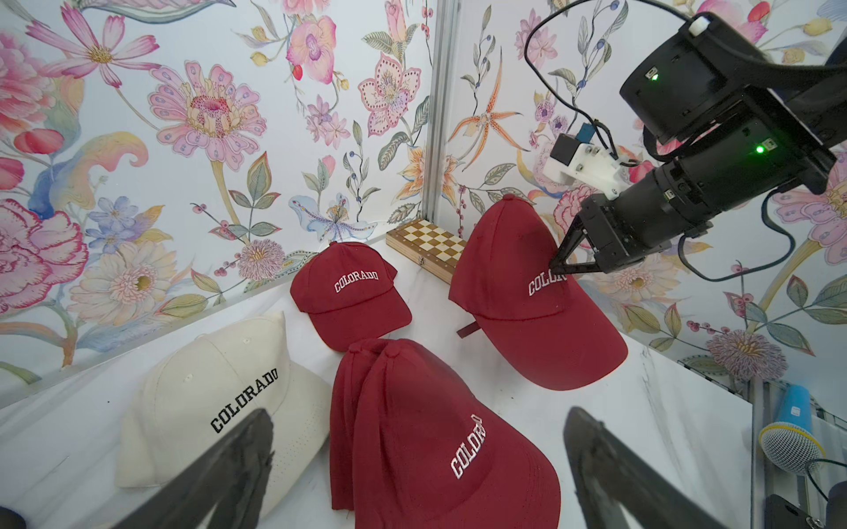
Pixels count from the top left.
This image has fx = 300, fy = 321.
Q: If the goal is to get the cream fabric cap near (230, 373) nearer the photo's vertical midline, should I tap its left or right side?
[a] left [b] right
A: [a]
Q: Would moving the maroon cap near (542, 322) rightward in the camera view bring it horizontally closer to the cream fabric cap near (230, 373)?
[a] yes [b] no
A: [b]
